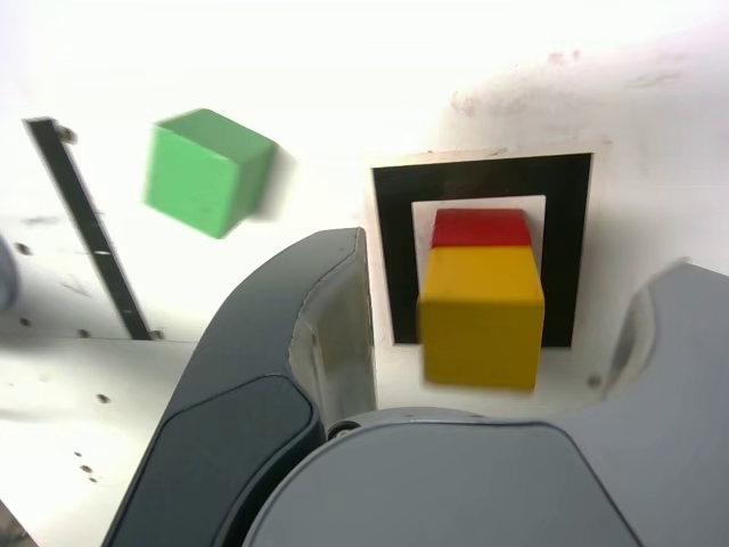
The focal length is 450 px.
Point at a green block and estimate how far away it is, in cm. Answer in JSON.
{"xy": [206, 172], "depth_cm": 19.0}
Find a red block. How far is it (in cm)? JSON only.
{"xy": [480, 226], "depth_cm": 19.5}
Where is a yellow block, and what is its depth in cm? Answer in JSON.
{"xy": [480, 318], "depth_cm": 15.1}
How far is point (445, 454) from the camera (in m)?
0.057
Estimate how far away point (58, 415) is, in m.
0.382
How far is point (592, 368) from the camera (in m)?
0.243
